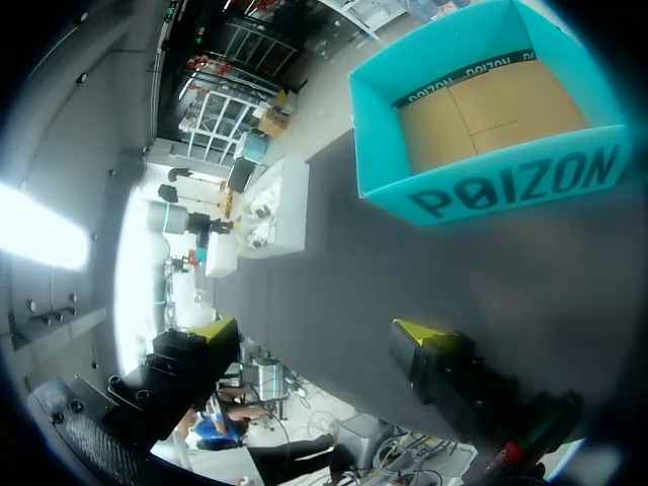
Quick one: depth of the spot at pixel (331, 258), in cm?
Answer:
52.7
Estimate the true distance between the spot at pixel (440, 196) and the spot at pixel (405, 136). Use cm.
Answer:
22.7
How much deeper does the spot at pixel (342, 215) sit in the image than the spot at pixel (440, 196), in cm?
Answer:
29.4
